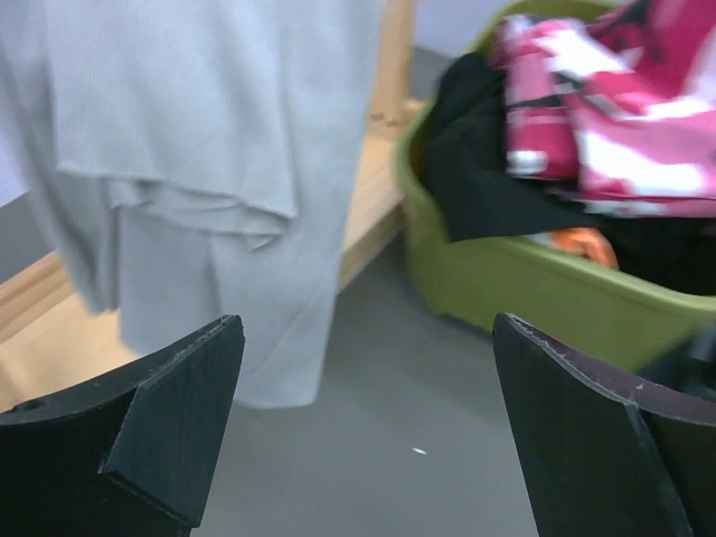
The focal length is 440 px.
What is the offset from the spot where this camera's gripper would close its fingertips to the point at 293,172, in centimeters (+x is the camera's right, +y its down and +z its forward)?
(-3.1, -6.1, 4.0)

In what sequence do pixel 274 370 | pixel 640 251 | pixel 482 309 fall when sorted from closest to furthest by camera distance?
1. pixel 274 370
2. pixel 640 251
3. pixel 482 309

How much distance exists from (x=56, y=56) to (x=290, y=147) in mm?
89

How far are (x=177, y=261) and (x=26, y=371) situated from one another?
0.324 metres

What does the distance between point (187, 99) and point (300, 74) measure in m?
0.046

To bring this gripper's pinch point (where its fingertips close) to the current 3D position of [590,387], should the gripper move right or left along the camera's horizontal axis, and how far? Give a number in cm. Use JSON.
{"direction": "right", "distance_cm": 4.3}

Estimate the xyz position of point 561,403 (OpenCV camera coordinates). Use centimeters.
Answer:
(4.3, 3.0, 9.6)

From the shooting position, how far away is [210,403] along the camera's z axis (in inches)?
4.71

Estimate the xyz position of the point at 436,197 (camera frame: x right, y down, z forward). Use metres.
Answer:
(0.047, -0.046, 0.280)

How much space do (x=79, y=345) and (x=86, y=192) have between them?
0.988 ft

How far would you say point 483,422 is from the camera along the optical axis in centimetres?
37.9

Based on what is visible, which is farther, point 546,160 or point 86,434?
point 546,160

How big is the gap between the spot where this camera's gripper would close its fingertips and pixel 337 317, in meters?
0.297

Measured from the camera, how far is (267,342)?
0.770 feet

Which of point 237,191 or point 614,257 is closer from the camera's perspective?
point 237,191

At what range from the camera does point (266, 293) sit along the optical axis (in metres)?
0.219

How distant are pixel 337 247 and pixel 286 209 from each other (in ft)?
0.127

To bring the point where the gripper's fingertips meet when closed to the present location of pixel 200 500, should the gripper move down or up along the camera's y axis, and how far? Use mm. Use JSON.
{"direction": "down", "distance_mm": 42}

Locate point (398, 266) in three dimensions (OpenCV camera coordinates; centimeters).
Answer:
(3.8, -0.3, 47.8)

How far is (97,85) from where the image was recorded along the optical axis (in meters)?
0.163

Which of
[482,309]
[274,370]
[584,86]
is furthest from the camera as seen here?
[482,309]

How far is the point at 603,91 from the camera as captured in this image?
13.18 inches

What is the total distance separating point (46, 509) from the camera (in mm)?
63

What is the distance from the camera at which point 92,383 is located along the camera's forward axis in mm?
89

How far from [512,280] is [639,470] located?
259mm

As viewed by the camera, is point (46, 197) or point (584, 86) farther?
point (584, 86)

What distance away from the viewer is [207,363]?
0.387ft
